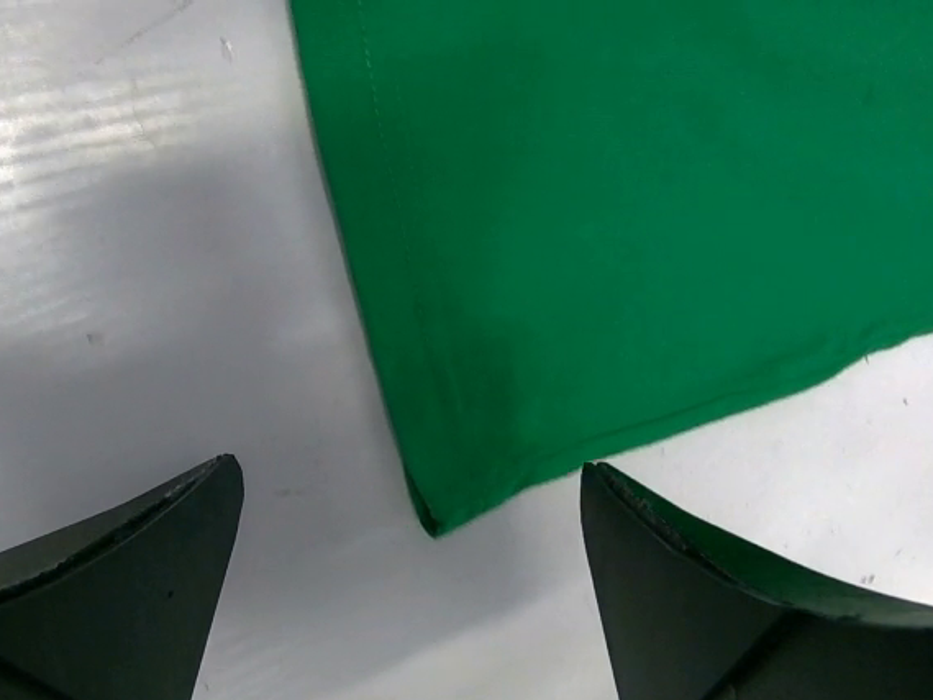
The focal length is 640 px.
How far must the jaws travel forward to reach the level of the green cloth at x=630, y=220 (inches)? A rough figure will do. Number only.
3
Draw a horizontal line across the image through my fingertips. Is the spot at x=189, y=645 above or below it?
below
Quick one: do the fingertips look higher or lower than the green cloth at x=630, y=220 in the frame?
lower
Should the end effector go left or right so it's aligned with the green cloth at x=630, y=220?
right
